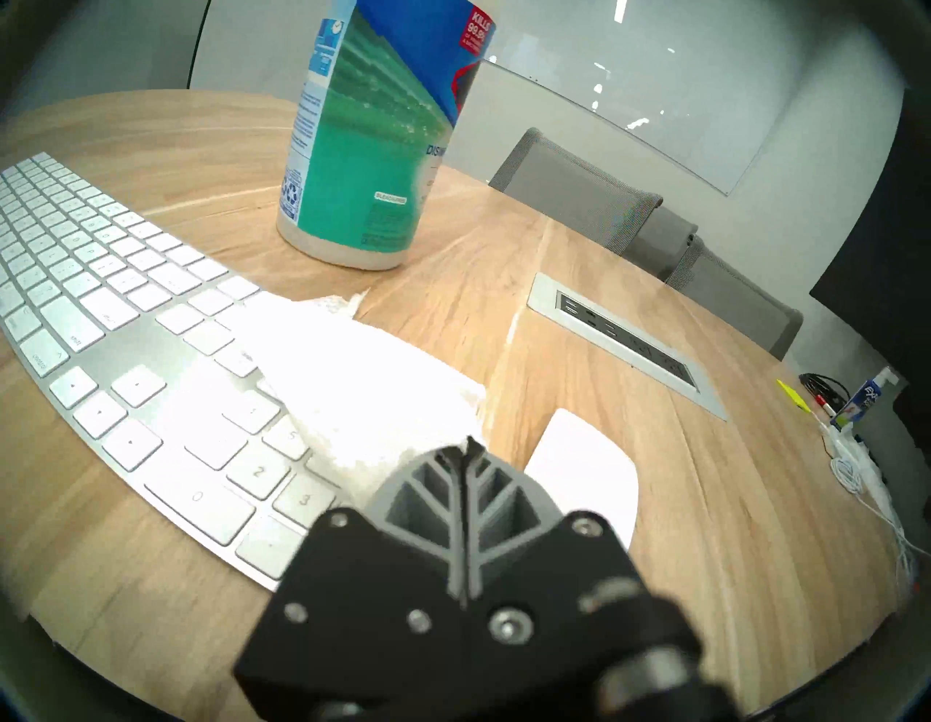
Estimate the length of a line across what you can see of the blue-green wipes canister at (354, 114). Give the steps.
Actual size ≈ 9.9 cm
Opposite edges: (301, 93), (445, 150)
Apparent size = √((445 - 301)² + (150 - 93)²) = 155 px
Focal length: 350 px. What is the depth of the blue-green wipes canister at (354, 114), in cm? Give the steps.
Depth = focal length · actual size / apparent size = 350 · 9.9 / 155 = 22.4 cm
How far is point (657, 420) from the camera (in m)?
0.275
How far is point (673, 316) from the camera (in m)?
0.606
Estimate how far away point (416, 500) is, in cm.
9.0
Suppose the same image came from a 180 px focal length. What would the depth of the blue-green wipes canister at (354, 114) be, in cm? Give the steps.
Depth = focal length · actual size / apparent size = 180 · 9.9 / 155 = 11.5 cm
